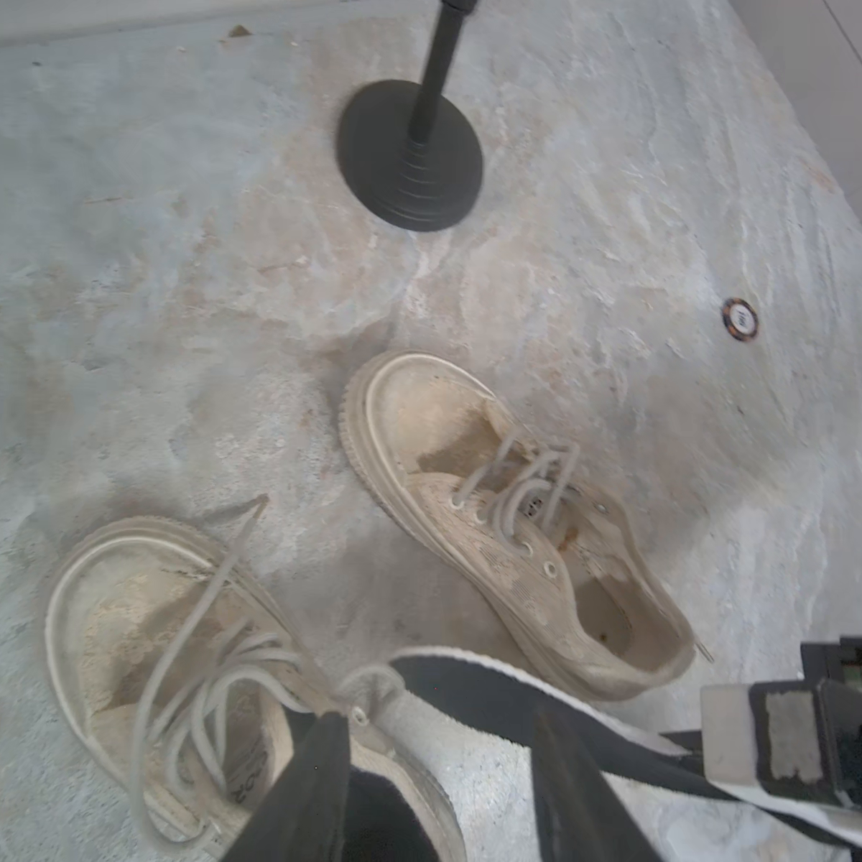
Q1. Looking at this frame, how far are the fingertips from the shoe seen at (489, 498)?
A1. 162 mm

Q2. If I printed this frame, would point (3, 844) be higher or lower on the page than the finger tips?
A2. lower

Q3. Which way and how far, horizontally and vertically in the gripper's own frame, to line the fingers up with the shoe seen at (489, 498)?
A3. 25 mm to the right, 47 mm down

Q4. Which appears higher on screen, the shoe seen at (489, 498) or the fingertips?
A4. the shoe seen at (489, 498)

